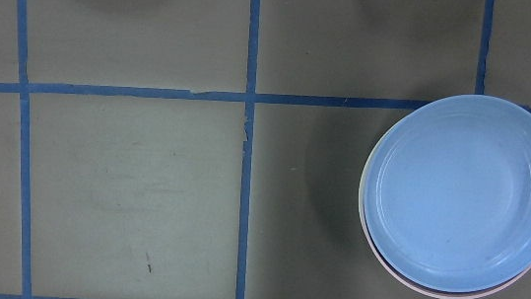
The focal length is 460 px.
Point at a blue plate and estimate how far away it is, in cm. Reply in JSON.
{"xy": [463, 193], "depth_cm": 49.3}
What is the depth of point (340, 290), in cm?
51.8
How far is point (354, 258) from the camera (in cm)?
51.3
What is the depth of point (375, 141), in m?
0.49
